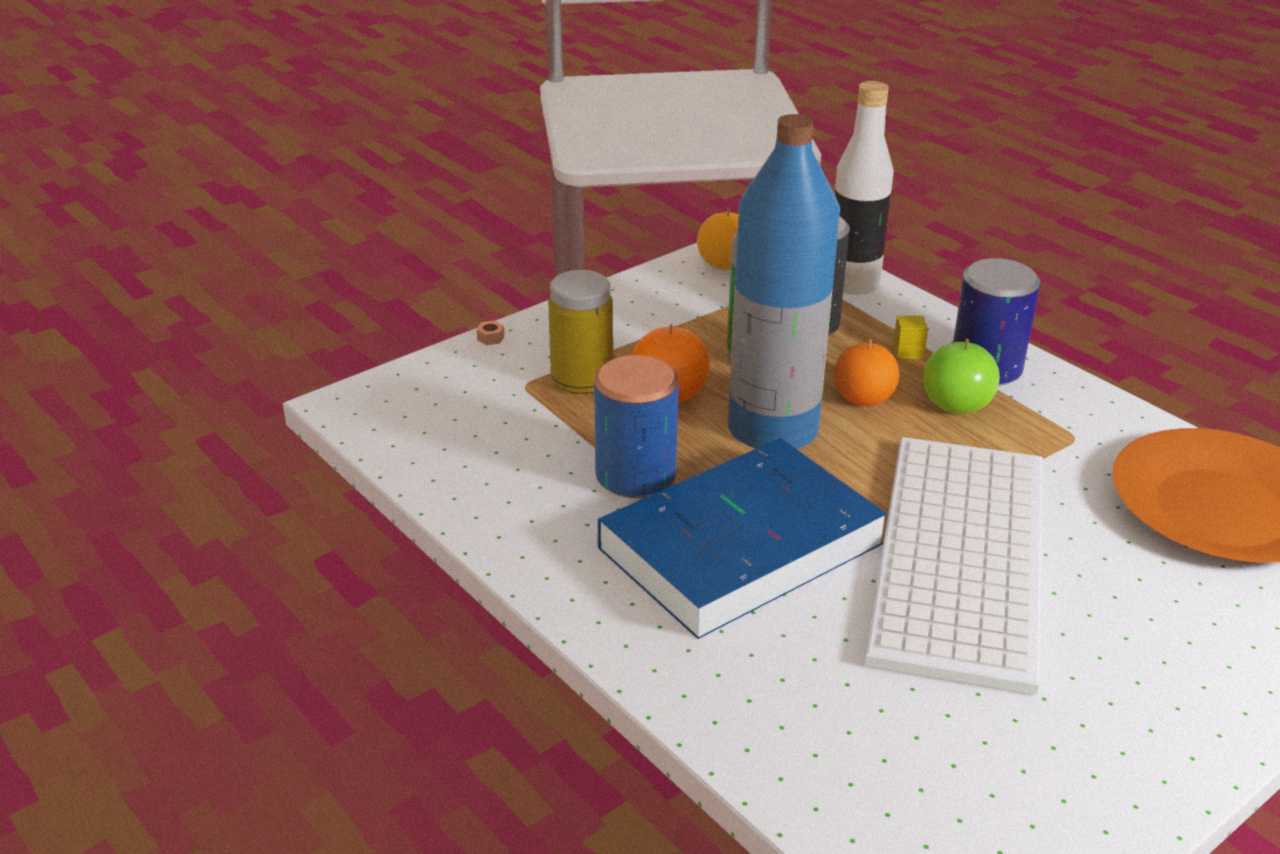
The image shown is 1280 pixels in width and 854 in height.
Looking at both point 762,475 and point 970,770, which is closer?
point 970,770

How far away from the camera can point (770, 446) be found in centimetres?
128.2

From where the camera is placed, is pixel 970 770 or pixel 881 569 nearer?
pixel 970 770

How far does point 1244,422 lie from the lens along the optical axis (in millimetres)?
2501

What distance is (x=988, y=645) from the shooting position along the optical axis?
3.589 feet

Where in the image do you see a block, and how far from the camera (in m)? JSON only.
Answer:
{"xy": [910, 337], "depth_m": 1.453}

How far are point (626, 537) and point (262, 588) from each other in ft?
3.641

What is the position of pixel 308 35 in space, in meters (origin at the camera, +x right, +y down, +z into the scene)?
(-0.960, -1.134, 4.102)

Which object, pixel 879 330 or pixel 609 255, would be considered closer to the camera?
pixel 879 330

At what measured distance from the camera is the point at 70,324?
9.032ft

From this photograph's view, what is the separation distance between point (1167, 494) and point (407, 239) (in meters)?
2.083

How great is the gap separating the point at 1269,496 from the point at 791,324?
459 millimetres

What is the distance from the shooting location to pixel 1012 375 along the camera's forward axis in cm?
142.1

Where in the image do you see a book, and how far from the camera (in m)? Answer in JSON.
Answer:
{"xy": [739, 535], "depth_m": 1.177}

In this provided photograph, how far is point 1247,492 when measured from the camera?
127.9 cm

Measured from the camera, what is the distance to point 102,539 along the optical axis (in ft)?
7.267

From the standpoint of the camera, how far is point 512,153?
3429mm

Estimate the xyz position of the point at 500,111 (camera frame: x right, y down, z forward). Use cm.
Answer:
(-35.9, -81.2, 364.4)

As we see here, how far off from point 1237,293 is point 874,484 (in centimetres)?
190.9
